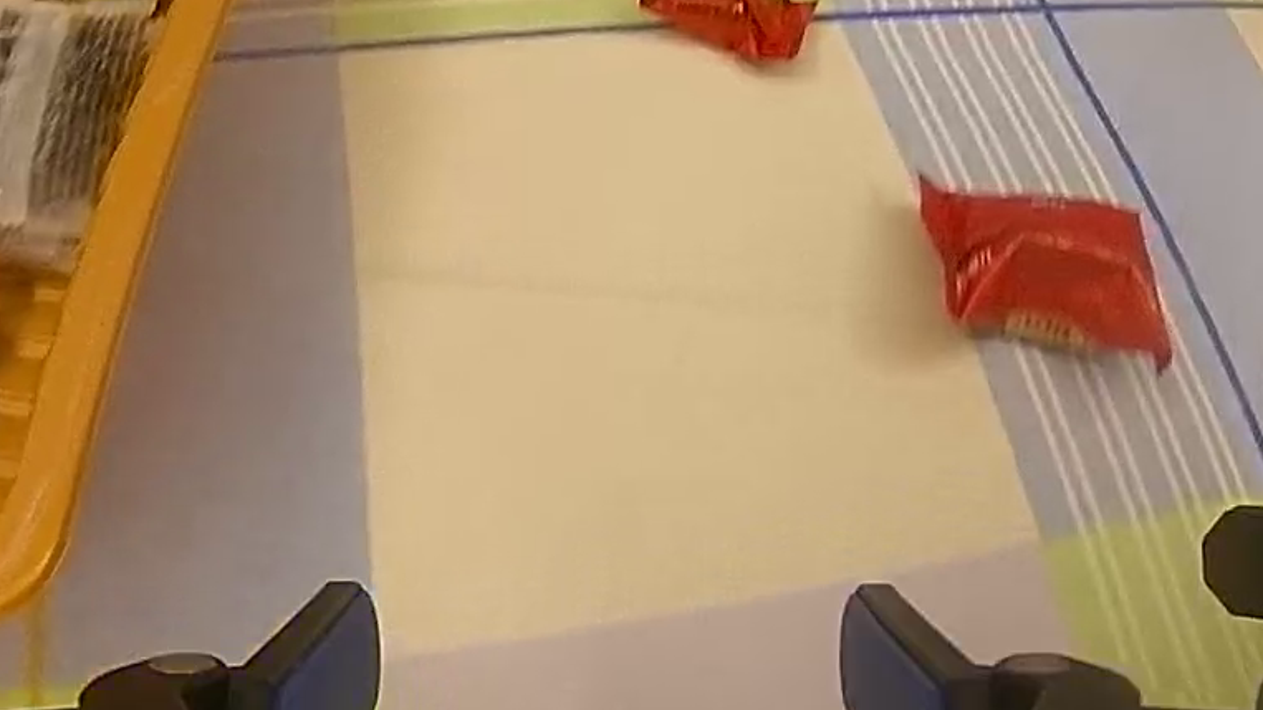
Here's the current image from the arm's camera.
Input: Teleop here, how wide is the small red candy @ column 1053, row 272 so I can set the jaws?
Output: My estimate is 3 cm.
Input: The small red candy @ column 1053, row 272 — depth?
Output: The small red candy @ column 1053, row 272 sits about 27 cm away.
